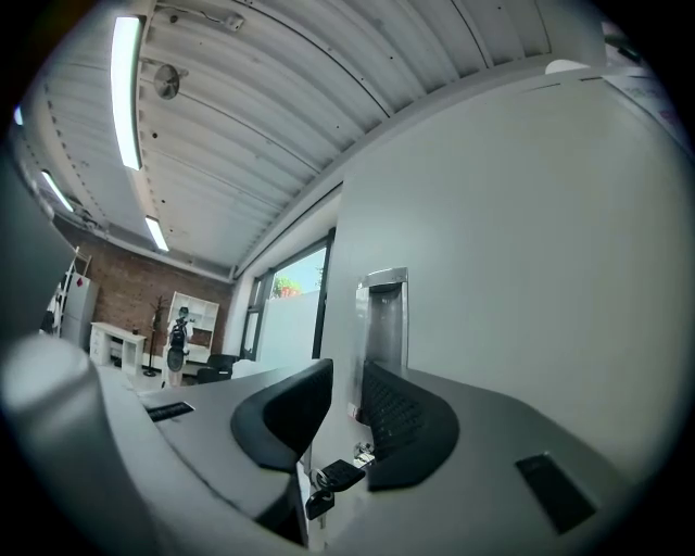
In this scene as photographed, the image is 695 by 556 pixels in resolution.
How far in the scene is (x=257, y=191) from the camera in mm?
1457

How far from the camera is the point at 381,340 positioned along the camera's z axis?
111mm

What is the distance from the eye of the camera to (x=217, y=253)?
2831 mm

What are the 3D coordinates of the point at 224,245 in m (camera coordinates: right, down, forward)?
(-2.226, -0.550, 2.523)

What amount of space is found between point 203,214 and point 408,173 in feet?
8.779

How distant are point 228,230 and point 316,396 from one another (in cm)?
280.0

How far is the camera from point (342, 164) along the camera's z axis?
40.15 inches

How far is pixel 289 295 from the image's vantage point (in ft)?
6.403

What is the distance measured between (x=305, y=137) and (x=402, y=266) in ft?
4.478

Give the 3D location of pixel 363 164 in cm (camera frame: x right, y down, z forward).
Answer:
(1.9, -13.9, 18.0)

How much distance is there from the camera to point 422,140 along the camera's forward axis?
128 millimetres

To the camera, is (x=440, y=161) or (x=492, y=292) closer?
(x=492, y=292)

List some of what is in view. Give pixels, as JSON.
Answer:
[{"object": "key", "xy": [333, 476]}]

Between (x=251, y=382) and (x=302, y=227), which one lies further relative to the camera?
(x=302, y=227)

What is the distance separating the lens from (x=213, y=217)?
1804 mm

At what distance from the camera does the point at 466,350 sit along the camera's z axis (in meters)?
0.075

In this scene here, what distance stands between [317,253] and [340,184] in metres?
0.813

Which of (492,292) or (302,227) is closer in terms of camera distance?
(492,292)
